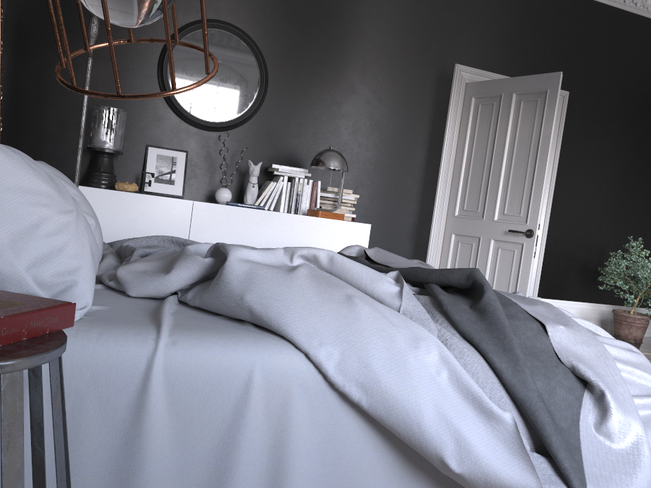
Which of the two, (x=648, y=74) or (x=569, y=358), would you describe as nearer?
(x=569, y=358)

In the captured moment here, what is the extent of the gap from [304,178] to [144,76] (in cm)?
153

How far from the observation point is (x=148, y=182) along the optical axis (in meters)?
4.99

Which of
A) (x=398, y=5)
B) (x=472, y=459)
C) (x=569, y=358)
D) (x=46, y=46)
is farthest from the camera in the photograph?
(x=398, y=5)

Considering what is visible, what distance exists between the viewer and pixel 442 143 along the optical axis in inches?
240

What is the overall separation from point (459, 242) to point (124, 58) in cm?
341

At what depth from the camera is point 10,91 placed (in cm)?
481

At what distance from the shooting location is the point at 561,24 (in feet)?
21.1

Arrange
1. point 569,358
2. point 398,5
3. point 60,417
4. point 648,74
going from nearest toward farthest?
point 60,417 → point 569,358 → point 398,5 → point 648,74

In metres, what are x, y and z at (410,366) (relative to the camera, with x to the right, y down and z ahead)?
(0.24, 0.34, 1.73)

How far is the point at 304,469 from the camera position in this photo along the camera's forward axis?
1.70 m

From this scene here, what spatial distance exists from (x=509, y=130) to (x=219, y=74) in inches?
103

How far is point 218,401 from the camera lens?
1.61 m

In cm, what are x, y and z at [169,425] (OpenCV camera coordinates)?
(-39, 46, 157)

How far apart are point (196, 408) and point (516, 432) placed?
0.85 metres

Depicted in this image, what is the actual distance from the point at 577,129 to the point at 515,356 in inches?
216

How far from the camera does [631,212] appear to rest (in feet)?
22.9

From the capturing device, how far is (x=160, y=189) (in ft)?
16.9

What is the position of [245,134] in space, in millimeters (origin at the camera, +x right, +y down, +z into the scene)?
(-690, -951, 5441)

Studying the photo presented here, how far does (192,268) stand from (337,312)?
19.9 inches

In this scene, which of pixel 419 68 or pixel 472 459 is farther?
pixel 419 68

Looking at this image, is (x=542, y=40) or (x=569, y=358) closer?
(x=569, y=358)

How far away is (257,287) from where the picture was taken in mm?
1806
